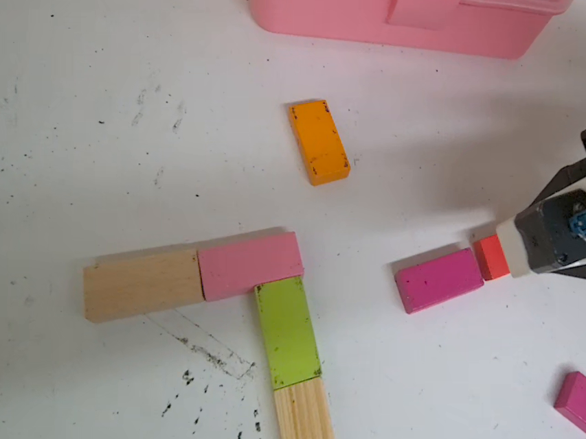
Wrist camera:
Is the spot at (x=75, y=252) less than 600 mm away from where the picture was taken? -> Yes.
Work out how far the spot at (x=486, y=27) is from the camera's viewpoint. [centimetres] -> About 35.6 cm from the camera.
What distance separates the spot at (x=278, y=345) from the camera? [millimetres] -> 288 mm from the camera.
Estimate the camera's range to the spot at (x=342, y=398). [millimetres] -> The spot at (x=342, y=398) sits about 291 mm away.
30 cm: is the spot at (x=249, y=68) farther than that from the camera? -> Yes.
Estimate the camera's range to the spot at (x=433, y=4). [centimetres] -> Roughly 33.0 cm from the viewpoint.
